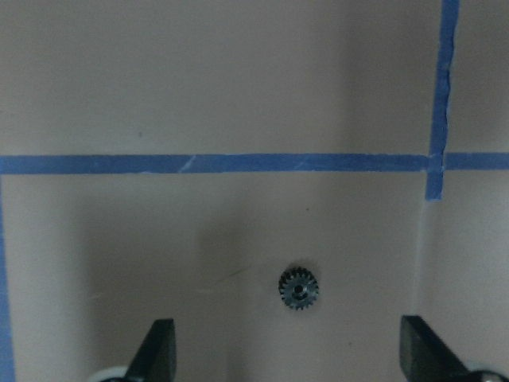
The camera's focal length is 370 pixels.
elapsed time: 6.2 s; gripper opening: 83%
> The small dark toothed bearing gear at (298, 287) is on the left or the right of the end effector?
right
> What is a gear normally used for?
A gear is used to pass turning motion from one part of a machine to another.
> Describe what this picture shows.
A small dark toothed gear lies on a plain greyish surface marked with strips of blue tape, with dark gripper fingertips visible at the bottom corners.
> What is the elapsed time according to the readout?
6.2 s
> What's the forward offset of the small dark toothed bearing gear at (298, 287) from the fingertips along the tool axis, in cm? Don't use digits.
five centimetres
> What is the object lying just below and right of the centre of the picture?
It is a small dark gear with teeth around its edge.
